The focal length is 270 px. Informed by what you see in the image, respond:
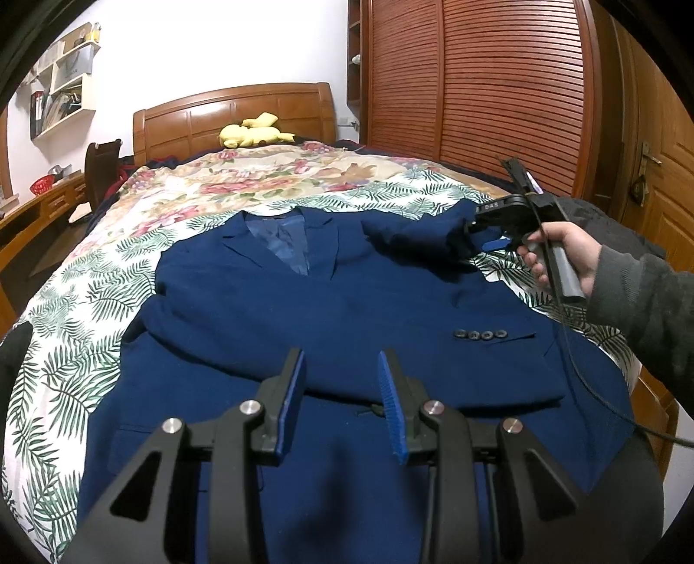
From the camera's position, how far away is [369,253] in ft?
1.31

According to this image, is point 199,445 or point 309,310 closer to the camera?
point 199,445

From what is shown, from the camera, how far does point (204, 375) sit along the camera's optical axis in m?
0.20

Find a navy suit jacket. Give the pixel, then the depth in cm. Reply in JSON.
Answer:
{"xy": [330, 304], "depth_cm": 28.5}

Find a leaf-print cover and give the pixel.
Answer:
(65,326)

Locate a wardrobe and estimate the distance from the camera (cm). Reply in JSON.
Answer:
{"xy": [477, 87], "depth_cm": 73.6}

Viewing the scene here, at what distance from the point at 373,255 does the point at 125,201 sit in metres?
1.22

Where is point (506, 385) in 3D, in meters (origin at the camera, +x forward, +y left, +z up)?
(0.173, -0.128, -0.077)

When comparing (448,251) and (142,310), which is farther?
(448,251)

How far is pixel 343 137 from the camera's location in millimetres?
1961

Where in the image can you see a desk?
(39,204)

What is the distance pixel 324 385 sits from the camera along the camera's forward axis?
0.618ft

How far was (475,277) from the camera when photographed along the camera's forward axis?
34.3 centimetres

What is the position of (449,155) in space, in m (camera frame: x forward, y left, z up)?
(1.026, -0.472, 0.599)

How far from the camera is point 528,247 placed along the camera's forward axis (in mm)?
300

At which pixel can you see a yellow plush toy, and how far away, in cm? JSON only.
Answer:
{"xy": [252, 132], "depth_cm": 141.3}

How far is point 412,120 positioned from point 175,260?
52.21 inches

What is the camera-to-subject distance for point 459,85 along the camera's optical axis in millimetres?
809

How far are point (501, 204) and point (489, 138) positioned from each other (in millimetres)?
774

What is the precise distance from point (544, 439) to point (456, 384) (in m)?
0.09

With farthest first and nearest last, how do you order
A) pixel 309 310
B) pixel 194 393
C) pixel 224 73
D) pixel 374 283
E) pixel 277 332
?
pixel 224 73 > pixel 374 283 > pixel 309 310 > pixel 277 332 > pixel 194 393

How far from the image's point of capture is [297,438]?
0.513 feet
